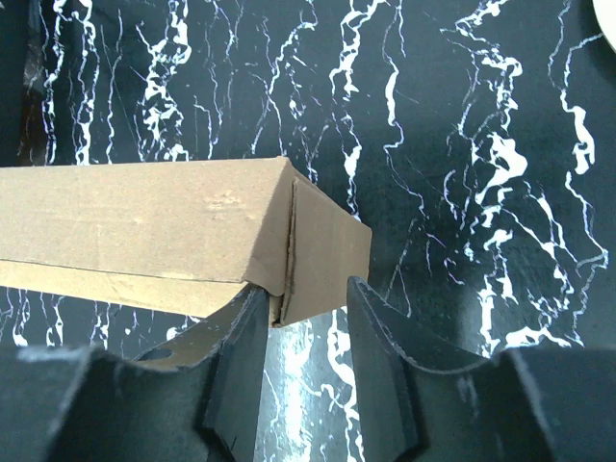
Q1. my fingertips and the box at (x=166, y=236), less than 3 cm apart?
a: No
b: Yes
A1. a

